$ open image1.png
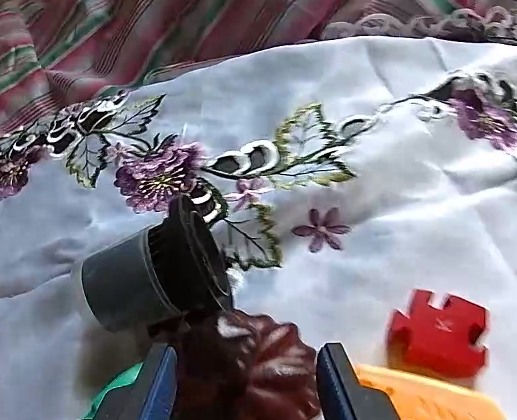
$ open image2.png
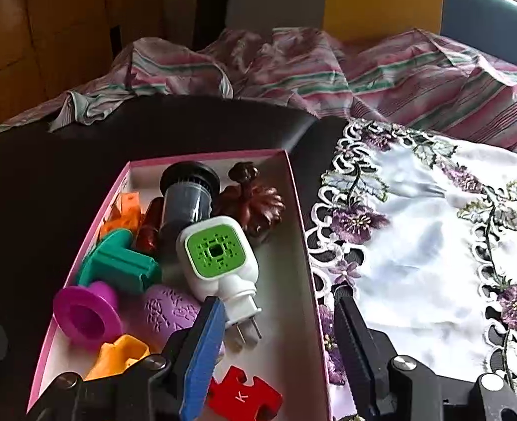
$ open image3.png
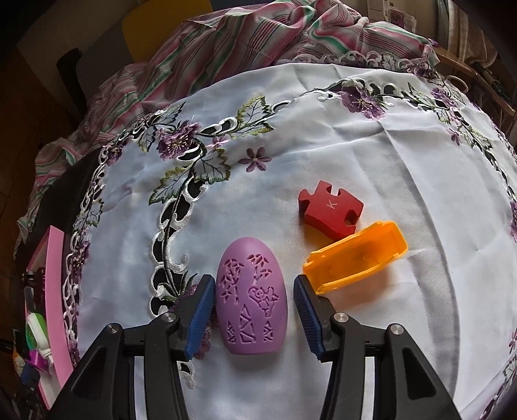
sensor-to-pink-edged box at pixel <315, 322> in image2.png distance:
18.4 cm
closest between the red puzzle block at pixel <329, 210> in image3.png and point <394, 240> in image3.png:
point <394, 240> in image3.png
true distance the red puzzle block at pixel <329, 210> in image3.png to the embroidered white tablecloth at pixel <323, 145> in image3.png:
7.7 cm
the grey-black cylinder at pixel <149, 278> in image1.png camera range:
16.5 cm
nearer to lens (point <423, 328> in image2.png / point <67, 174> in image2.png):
point <423, 328> in image2.png
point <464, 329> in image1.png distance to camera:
15.8 cm
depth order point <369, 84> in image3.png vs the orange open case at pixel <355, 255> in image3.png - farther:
point <369, 84> in image3.png
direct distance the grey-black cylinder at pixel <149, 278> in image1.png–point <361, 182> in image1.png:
12.6 cm
